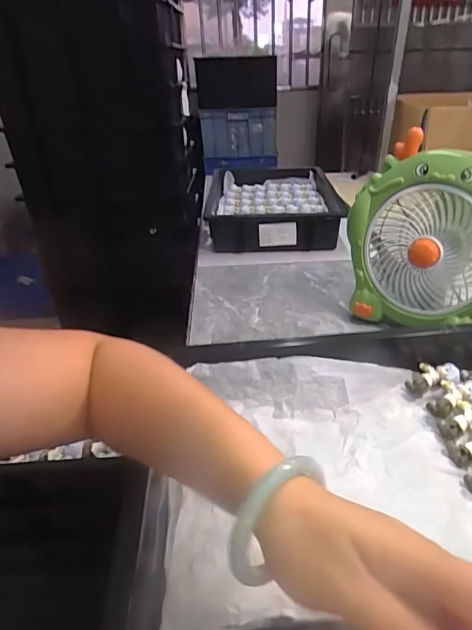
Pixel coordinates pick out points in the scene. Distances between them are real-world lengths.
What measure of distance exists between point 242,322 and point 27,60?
0.854 meters

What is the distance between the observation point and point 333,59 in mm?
2251

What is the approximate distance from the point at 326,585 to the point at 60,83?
1.218 metres

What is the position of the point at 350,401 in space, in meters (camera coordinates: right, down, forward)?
(0.126, 0.095, 0.465)

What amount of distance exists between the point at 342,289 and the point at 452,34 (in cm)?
215.5

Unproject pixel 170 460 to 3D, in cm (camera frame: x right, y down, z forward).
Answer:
(-4.3, 9.6, 28.8)

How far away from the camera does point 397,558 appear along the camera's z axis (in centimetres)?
17.0

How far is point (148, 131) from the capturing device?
1.099 meters

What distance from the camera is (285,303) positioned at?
0.757 m

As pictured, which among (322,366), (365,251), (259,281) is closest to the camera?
(322,366)

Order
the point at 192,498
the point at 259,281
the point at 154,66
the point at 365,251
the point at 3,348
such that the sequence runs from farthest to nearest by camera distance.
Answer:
1. the point at 154,66
2. the point at 259,281
3. the point at 365,251
4. the point at 192,498
5. the point at 3,348

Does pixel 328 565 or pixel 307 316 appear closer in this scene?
pixel 328 565

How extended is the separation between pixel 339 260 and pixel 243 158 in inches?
63.27

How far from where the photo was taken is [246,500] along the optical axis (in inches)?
8.02

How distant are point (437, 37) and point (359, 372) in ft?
8.097

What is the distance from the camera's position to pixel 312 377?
1.557 feet

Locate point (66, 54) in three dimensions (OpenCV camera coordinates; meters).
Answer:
(-0.386, -0.598, 1.035)

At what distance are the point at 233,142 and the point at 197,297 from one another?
1652 mm

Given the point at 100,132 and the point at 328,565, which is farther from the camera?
the point at 100,132

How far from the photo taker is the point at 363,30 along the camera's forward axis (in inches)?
78.95

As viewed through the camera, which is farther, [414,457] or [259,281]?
[259,281]

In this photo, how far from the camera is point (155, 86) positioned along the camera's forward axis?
1.017 metres

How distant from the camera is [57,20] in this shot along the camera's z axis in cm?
99.1
